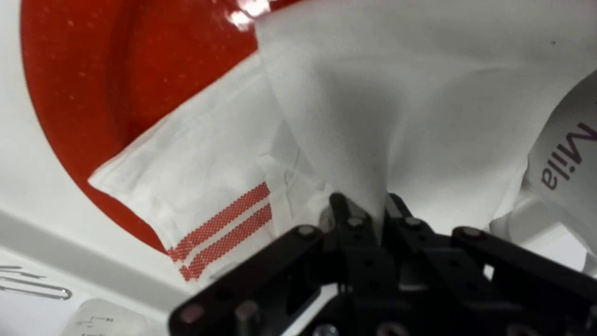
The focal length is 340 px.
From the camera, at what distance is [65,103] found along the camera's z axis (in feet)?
0.579

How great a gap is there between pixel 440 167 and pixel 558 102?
5.8cm

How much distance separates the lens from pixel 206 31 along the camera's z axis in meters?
0.167

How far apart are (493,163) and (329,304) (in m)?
0.130

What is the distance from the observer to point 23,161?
0.720 feet

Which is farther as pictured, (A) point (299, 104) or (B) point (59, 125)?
(B) point (59, 125)

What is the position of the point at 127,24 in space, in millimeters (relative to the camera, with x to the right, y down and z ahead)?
(-80, -67, 159)

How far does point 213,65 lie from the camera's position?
6.93 inches

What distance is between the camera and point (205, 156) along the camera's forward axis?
19.1 cm

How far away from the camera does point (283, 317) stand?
4.25 inches

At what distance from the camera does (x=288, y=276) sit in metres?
0.105

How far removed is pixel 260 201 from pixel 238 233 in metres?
0.024

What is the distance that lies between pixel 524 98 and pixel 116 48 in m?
0.194

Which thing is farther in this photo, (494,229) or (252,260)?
(494,229)

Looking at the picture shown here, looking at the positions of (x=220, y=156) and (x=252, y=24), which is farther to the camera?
(x=220, y=156)

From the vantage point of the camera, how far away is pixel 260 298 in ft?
0.306

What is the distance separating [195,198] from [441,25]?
15.4 cm

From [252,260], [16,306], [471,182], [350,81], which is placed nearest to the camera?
[252,260]

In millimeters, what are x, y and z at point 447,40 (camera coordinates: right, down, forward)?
(66, -57, 153)

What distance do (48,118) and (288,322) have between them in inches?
6.51

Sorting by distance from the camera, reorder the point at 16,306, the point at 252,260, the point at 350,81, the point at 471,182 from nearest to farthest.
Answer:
the point at 252,260 < the point at 350,81 < the point at 471,182 < the point at 16,306

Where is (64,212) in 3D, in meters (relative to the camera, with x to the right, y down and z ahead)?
(-0.168, 0.031, 0.245)

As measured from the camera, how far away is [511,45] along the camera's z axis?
0.152 m
